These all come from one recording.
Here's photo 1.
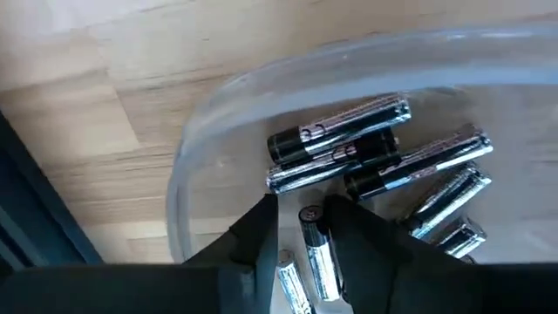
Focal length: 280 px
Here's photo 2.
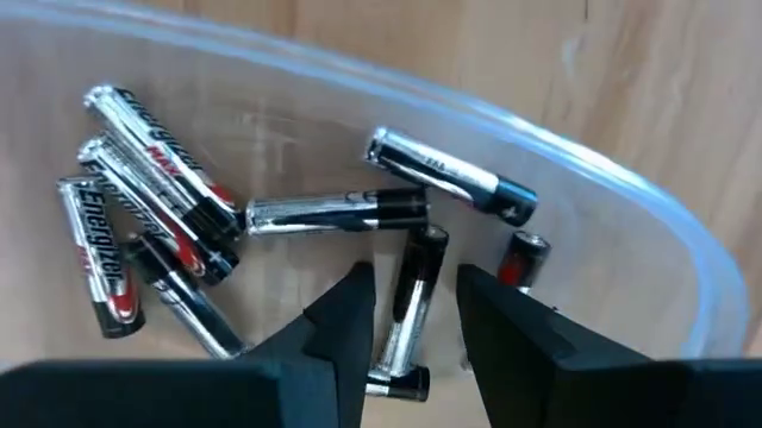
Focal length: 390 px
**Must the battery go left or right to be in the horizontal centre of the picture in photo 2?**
right

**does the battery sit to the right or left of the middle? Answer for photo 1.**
right

